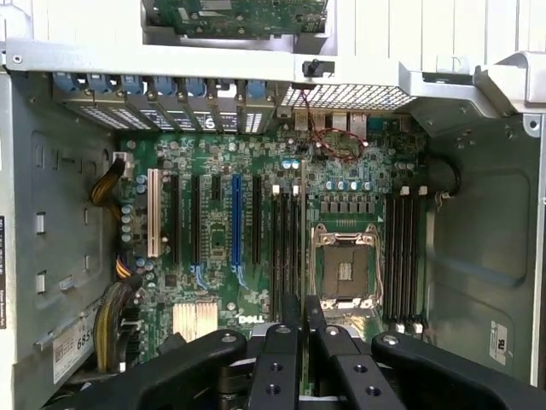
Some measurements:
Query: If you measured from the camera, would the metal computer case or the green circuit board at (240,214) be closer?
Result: The closer one is the metal computer case.
